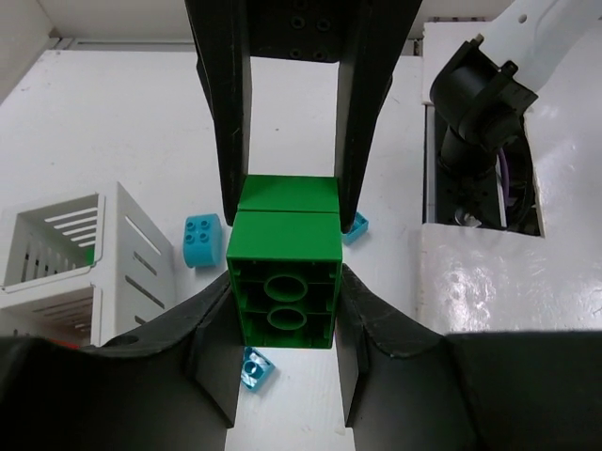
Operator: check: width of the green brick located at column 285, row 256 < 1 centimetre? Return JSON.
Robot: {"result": false}
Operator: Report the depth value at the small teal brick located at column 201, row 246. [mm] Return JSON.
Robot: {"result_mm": 399}
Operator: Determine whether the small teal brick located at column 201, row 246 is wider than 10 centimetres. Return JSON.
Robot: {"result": false}
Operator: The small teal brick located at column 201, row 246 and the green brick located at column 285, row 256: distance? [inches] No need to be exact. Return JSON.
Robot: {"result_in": 12}
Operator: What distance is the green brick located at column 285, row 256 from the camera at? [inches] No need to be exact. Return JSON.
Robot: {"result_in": 4}
